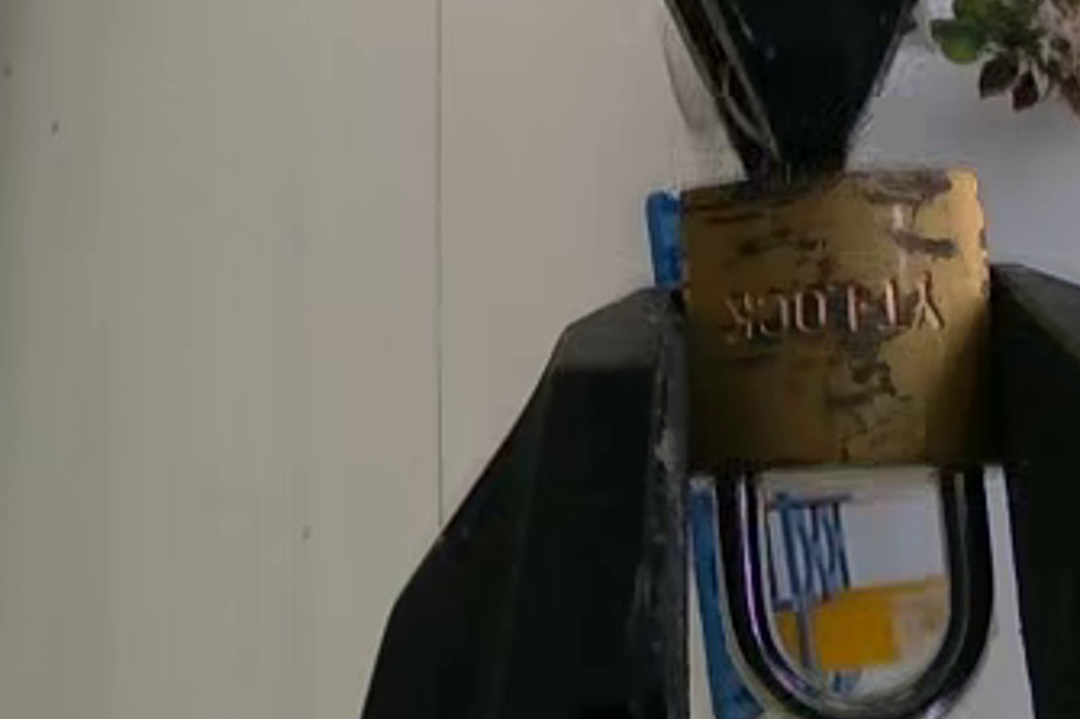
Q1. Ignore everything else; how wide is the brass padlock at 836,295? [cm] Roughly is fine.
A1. around 2cm

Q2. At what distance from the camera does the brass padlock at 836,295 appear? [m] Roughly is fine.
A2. around 0.10m

